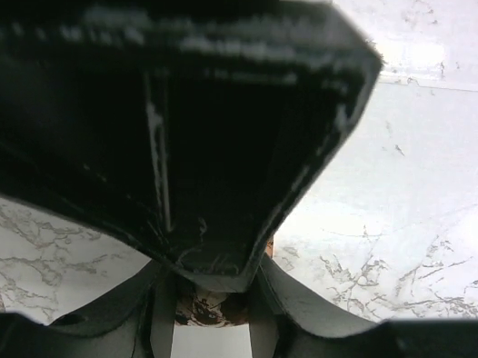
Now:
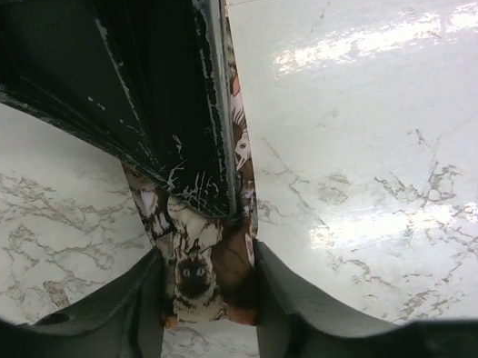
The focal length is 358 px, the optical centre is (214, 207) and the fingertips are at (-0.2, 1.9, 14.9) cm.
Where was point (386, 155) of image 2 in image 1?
[334, 240]
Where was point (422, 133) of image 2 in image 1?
[367, 228]
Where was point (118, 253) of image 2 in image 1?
[68, 273]
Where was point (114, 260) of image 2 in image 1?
[63, 278]
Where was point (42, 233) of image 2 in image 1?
out of view
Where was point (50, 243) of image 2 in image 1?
out of view
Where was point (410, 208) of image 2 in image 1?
[341, 287]
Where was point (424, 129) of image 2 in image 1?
[370, 226]
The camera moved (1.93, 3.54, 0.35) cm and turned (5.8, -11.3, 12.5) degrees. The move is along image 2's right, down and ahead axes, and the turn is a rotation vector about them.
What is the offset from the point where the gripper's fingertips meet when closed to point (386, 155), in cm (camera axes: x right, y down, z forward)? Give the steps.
Match in image 1: (334, 240)
Lens distortion: small
Without the rotation = (334, 240) rotated by (-5.8, 11.3, -12.5) degrees = (430, 244)
Shift in y = 244 - 155 = 89 px
Pixels from centre = 244 - 207 = 37 px
Depth = (focal length * move down - pixels from centre * move ahead) / shift = (358 * 3.54 - 37 * 0.35) / 89 = (1267.32 - 12.95) / 89 = 1254.37 / 89 = 14.1 cm
Right of the camera = (x - centre x) * depth / focal length = (386 - 214) * 14.1 / 358 = 6.8 cm
Down from the camera = (y - centre y) * depth / focal length = (155 - 207) * 14.1 / 358 = -2.0 cm
Offset = (right, down, depth) - fingertips = (6.8, -2.0, 14.1) - (-0.2, 1.9, 14.9) = (7.0, -3.9, -0.8) cm
Between the fingers? no
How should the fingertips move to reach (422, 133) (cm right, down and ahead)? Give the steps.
Match in image 1: (367, 228)
Lens distortion: small
Without the rotation = (367, 228) rotated by (-5.8, 11.3, -12.5) degrees = (466, 223)
Shift in y = 223 - 133 = 90 px
Pixels from centre = 223 - 207 = 16 px
Depth = (focal length * move down - pixels from centre * move ahead) / shift = (358 * 3.54 - 16 * 0.35) / 90 = (1267.32 - 5.6) / 90 = 1261.72 / 90 = 14.0 cm
Right of the camera = (x - centre x) * depth / focal length = (422 - 214) * 14.0 / 358 = 8.1 cm
Down from the camera = (y - centre y) * depth / focal length = (133 - 207) * 14.0 / 358 = -2.9 cm
Offset = (right, down, depth) - fingertips = (8.1, -2.9, 14.0) - (-0.2, 1.9, 14.9) = (8.3, -4.8, -0.9) cm
Between the fingers? no
